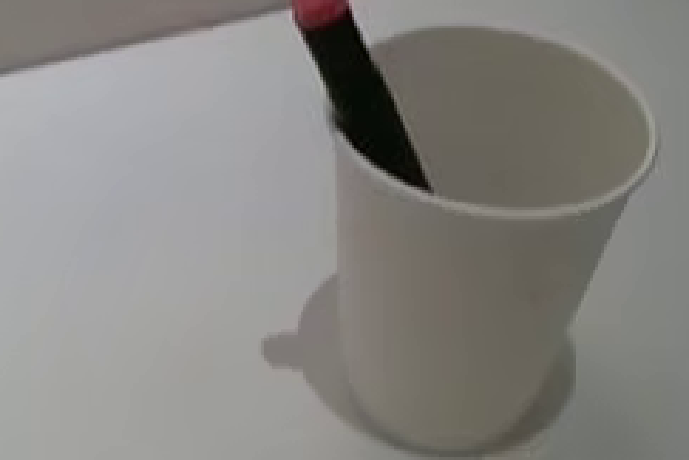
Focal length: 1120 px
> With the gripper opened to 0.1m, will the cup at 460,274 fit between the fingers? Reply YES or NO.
YES
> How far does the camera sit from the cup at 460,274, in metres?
I'd say 0.322m.
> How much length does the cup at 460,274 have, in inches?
Around 5.4in long.
